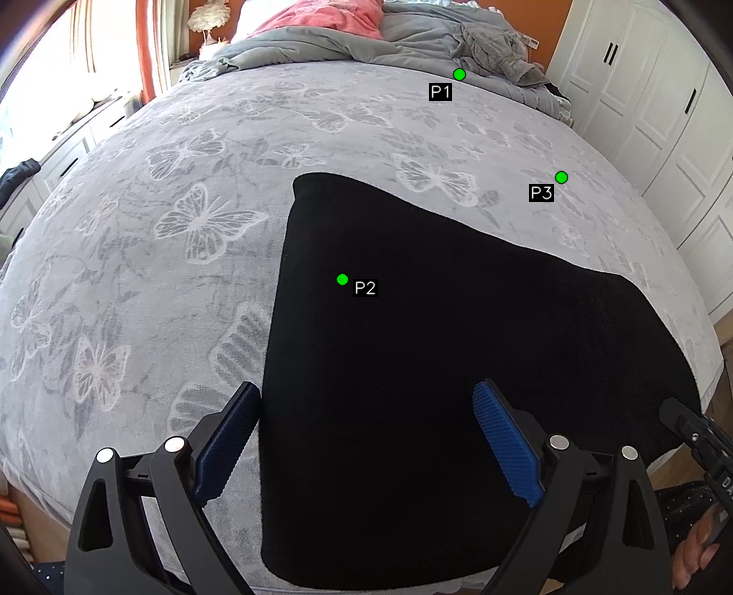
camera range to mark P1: 83 cm
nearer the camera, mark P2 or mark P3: Mark P2
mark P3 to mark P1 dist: 81 cm
